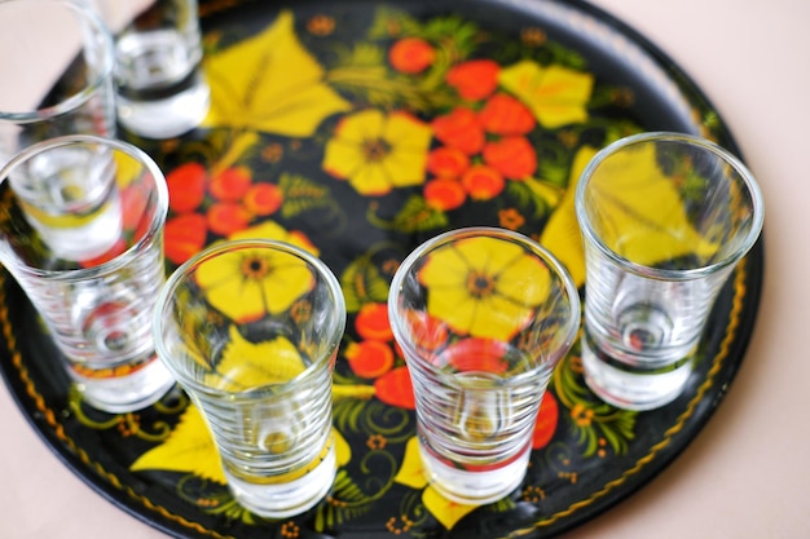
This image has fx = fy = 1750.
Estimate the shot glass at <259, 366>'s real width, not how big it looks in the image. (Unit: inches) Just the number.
1.6
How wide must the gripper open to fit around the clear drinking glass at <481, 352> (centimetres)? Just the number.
4.1
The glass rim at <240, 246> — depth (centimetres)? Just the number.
43.6
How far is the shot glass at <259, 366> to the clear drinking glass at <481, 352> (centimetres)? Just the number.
5.7
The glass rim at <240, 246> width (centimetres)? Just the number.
4.7
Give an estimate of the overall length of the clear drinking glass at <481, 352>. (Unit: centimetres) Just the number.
6.9
